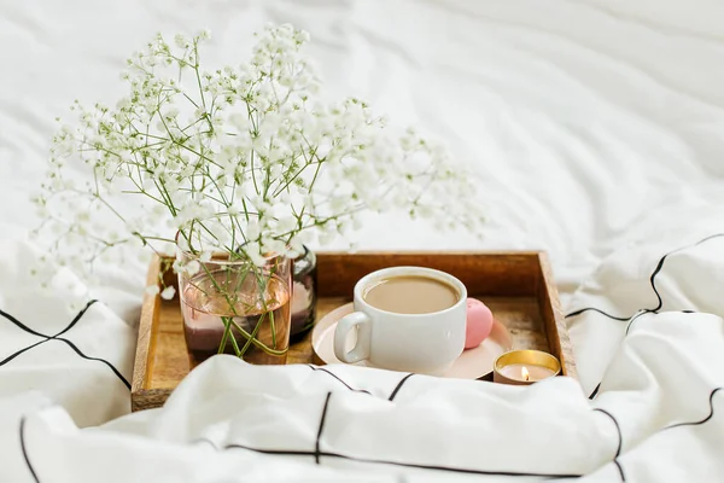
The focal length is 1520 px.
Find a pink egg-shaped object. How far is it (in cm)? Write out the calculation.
Position in the image: (477, 323)
Opposite edges: (474, 347), (479, 301)
Apparent span = sqrt((479 - 474)^2 + (347 - 301)^2) = 46 px
Real span: about 3.5 cm
Depth = focal length * real span / apparent span = 1520 * 3.5 / 46 = 115.7 cm
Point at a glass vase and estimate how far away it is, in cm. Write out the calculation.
Position in the image: (235, 307)
Opposite edges: (179, 283), (288, 330)
Apparent span = sqrt((288 - 179)^2 + (330 - 283)^2) = 119 px
Real span: about 8.5 cm
Depth = focal length * real span / apparent span = 1520 * 8.5 / 119 = 108.6 cm
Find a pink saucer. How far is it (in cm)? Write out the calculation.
Position in the image: (459, 367)
Opposite edges: (311, 336), (512, 348)
Apparent span = sqrt((512 - 311)^2 + (348 - 336)^2) = 201 px
Real span: about 15.4 cm
Depth = focal length * real span / apparent span = 1520 * 15.4 / 201 = 116.5 cm
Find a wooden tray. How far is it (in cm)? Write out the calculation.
Position in the image: (337, 280)
Opposite edges: (138, 342), (554, 287)
Apparent span = sqrt((554 - 138)^2 + (342 - 287)^2) = 420 px
Real span: about 34.6 cm
Depth = focal length * real span / apparent span = 1520 * 34.6 / 420 = 125.2 cm
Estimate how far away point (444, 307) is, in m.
1.113
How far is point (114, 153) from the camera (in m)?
1.022
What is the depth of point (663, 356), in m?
1.076
